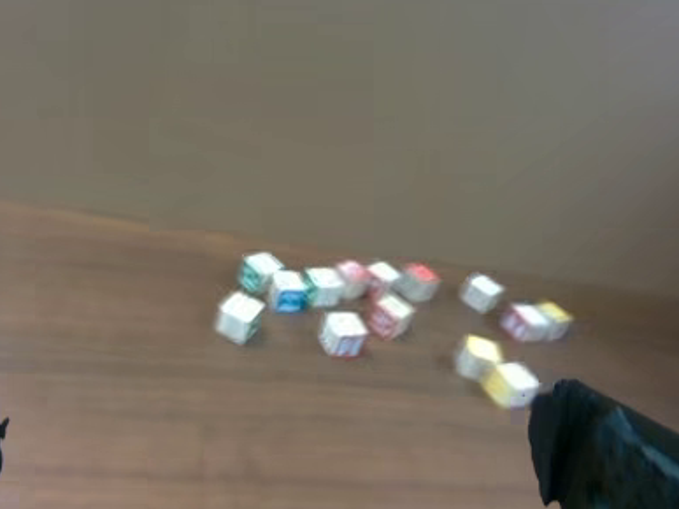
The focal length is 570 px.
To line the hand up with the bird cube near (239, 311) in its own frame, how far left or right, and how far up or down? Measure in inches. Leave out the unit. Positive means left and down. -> (1.3, 9.5)
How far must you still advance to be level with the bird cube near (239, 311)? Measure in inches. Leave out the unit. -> 14.0
